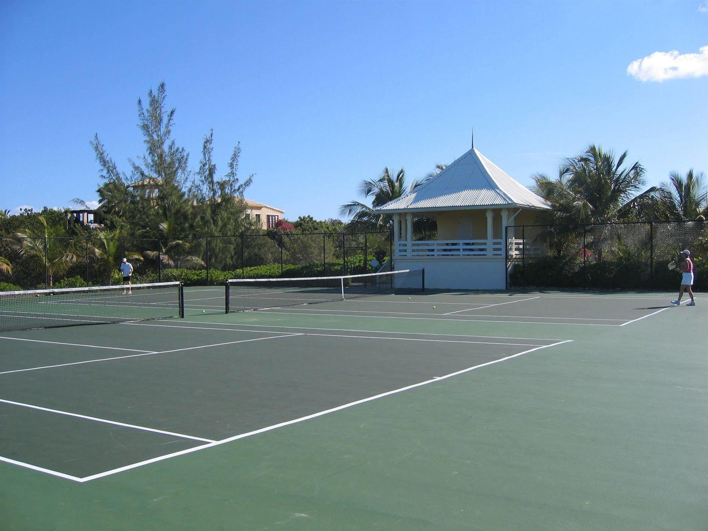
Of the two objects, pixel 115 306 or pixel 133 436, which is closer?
pixel 133 436

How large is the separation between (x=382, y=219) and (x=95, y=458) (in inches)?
1250

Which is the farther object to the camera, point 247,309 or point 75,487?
point 247,309

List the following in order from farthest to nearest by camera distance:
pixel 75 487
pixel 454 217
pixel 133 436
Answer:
1. pixel 454 217
2. pixel 133 436
3. pixel 75 487

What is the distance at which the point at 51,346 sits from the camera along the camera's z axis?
1288 cm

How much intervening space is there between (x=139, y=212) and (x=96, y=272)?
7.87 m

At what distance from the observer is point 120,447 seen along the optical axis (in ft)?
19.5

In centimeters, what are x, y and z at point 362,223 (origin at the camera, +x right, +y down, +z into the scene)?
(52, -244, 3728)

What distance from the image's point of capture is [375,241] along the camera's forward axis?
40.1m

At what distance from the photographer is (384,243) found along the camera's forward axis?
128 feet

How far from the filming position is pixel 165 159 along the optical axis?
1646 inches

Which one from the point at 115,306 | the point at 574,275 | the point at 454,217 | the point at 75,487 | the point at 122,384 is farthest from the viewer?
the point at 454,217

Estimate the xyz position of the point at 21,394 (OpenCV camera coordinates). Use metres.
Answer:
(-4.32, 1.68, 8.30)

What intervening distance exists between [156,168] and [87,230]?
21.4 ft

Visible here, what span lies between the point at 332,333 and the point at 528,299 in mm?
11458

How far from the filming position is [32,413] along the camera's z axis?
7293 mm

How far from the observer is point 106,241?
33688 millimetres

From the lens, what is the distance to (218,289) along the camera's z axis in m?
33.1

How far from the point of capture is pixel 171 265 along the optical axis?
3800 cm

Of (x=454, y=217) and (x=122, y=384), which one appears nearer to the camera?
(x=122, y=384)

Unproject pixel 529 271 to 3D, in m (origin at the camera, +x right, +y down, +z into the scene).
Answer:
(7.92, 0.27, 28.80)

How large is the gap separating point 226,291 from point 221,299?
20.8ft

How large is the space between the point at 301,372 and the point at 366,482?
4.66 meters
